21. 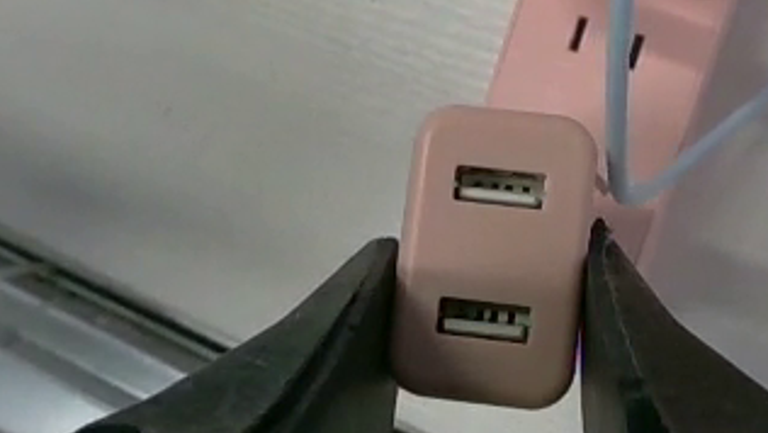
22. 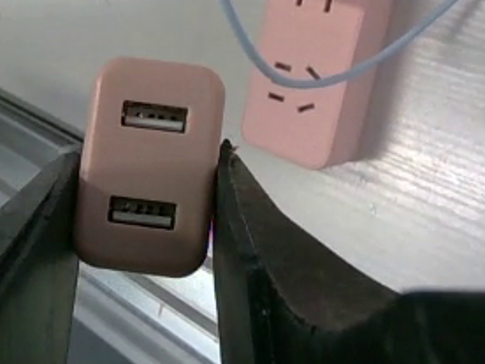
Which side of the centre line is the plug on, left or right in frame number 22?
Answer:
left
